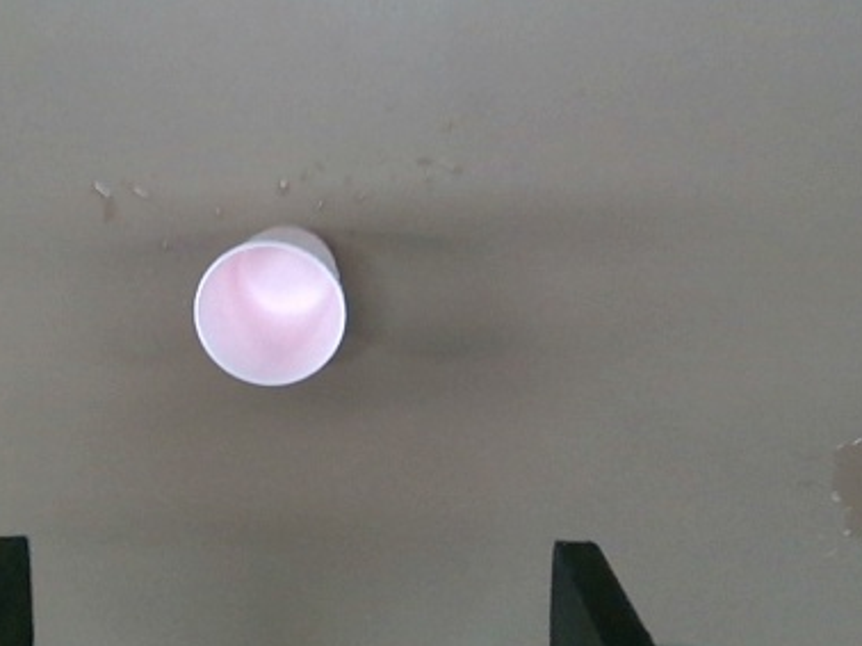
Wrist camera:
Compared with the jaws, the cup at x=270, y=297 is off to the left.
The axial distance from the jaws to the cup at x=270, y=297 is 13.7 inches.
